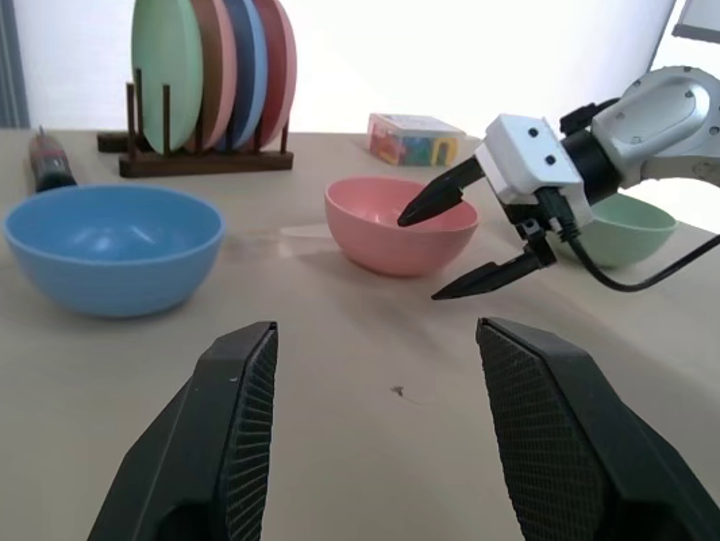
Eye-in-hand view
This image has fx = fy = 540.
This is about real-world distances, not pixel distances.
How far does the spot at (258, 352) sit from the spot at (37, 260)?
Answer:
Roughly 283 millimeters in a straight line.
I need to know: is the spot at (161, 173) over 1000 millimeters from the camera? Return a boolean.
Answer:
False
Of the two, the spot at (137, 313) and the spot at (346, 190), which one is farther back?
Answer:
The spot at (346, 190) is the more distant one.
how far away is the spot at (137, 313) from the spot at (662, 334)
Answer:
Around 400 millimeters, point to point.
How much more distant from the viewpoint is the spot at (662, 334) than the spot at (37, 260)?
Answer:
About 132 millimeters.
